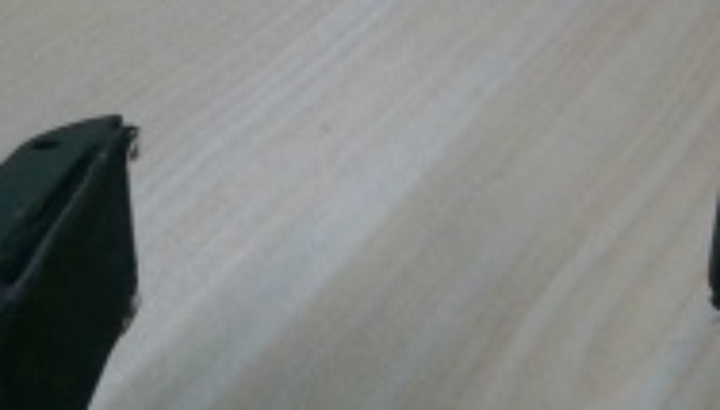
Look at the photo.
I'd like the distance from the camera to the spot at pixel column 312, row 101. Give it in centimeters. 15.4 cm
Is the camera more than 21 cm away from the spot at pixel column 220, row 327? no
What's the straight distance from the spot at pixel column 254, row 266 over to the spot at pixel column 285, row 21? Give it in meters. 0.052 m
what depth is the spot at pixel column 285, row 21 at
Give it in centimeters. 16.1 cm
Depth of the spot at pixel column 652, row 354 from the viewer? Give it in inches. 5.6 in
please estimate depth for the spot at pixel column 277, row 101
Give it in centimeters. 15.2 cm
